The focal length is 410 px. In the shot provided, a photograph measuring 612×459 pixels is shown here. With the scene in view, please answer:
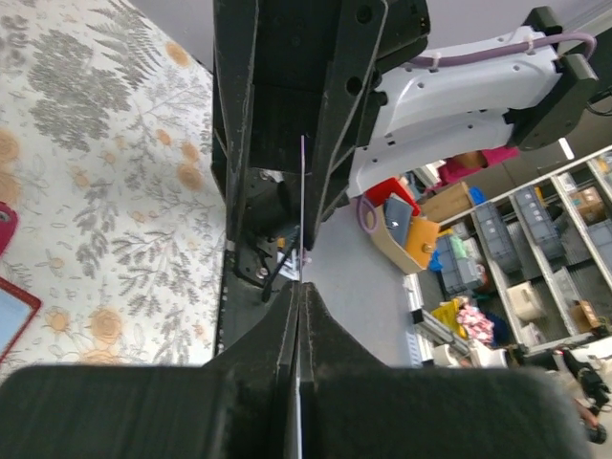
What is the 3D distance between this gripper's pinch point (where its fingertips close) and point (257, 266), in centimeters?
37.5

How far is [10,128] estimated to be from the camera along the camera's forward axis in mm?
351

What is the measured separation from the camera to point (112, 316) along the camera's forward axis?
35.0 centimetres

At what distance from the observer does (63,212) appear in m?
0.356

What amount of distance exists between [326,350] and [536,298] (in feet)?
12.539

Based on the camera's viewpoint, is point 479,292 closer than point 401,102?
No

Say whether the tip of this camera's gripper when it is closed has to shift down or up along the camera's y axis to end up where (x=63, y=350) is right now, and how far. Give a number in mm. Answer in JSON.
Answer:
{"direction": "down", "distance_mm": 71}

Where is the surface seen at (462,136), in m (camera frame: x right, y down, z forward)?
(0.172, -0.102, 0.452)

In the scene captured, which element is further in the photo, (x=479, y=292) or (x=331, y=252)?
(x=479, y=292)

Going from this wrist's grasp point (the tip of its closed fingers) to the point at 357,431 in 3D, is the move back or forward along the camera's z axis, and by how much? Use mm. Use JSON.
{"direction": "back", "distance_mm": 119}

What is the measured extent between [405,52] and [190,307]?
31.0cm

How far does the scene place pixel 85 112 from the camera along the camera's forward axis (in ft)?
1.387

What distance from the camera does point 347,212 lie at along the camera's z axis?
2.730 ft

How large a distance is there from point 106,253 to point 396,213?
0.624m

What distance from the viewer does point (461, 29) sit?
0.662 meters

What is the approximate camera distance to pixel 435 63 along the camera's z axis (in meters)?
0.365

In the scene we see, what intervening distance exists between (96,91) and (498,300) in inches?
145.88

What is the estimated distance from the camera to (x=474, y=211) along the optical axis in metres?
3.938

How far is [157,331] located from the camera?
37.9cm

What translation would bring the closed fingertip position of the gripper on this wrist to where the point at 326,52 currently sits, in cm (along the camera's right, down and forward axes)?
(1.3, -11.1, 6.2)

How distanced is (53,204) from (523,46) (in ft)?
1.457

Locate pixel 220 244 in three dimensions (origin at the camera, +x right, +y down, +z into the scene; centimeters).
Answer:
(-10.3, 1.8, 49.7)

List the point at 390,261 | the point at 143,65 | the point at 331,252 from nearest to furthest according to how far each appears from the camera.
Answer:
the point at 143,65
the point at 331,252
the point at 390,261

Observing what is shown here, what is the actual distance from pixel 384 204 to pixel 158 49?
20.30 inches

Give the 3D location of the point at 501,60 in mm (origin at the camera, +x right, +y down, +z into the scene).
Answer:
(178, -154, 373)

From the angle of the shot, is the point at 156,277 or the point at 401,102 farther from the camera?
the point at 156,277

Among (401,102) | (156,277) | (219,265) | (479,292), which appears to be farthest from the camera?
(479,292)
